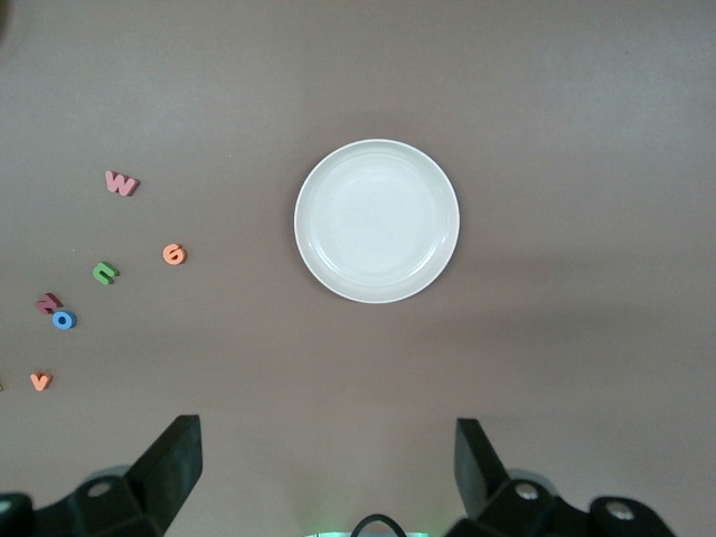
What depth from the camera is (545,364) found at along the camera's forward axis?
23.13 inches

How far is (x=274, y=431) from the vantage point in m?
0.616

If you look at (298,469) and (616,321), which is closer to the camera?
(616,321)

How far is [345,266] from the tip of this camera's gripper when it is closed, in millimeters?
394

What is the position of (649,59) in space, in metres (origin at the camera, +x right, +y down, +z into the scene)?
(0.336, -0.245, 0.499)

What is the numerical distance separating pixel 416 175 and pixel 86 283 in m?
0.449

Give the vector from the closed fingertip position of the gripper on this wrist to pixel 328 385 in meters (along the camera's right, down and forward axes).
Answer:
(-0.034, 0.099, 0.434)

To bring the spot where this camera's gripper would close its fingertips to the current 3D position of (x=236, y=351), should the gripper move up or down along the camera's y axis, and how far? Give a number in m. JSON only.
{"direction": "down", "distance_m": 0.051}

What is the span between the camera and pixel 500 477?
0.373 feet

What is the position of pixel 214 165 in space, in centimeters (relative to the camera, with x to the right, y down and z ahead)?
(-17.9, -12.9, 52.8)

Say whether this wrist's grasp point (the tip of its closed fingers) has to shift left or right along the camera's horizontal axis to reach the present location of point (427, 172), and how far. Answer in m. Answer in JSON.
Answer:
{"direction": "right", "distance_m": 0.090}

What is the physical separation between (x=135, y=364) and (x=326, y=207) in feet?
1.123

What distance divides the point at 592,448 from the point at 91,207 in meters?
0.755

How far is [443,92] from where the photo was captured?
0.508 meters

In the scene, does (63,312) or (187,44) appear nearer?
(187,44)

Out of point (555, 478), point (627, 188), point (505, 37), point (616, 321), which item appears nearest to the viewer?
point (505, 37)

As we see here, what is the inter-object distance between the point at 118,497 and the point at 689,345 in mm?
695

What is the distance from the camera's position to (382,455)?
0.624m

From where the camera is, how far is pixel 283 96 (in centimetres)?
50.9

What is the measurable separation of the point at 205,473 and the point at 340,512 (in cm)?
21.0

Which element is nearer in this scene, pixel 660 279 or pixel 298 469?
pixel 660 279

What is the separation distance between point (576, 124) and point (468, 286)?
0.771 feet

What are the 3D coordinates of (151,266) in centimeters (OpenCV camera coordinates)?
(-27.1, -0.4, 55.8)

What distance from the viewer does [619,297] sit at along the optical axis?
56.5 centimetres

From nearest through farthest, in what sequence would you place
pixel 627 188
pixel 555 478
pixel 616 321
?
pixel 627 188, pixel 616 321, pixel 555 478

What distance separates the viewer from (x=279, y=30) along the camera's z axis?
49.3 centimetres

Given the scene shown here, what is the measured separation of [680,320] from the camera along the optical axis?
1.878 ft
